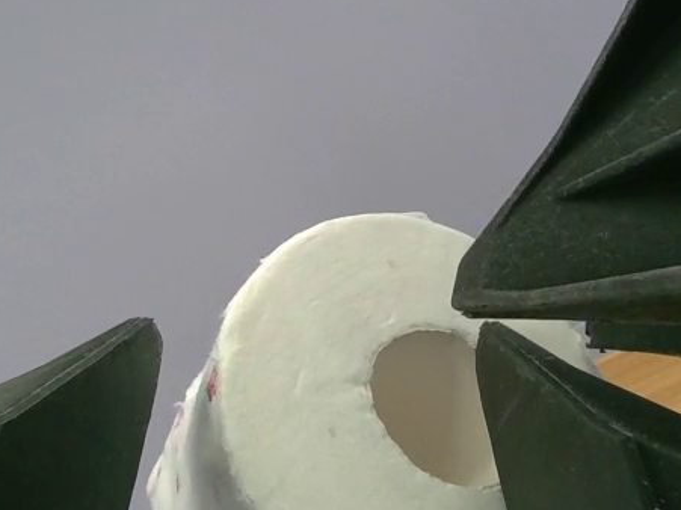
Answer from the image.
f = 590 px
Is pixel 186,304 out past 120 cm from the camera? Reply YES or NO.

NO.

Please identify which of pixel 352,448 and pixel 136,29 is nearest the camera.

Pixel 352,448.

Depth reading at pixel 118,448?

12.1 cm.

Which one is farther, camera-wise: pixel 305,476 or pixel 83,65?

Pixel 83,65.

What depth does the camera see pixel 85,451 at?

10.5 cm.

What is the true 3D distance from pixel 118,448 to pixel 85,451?

1.6 cm.

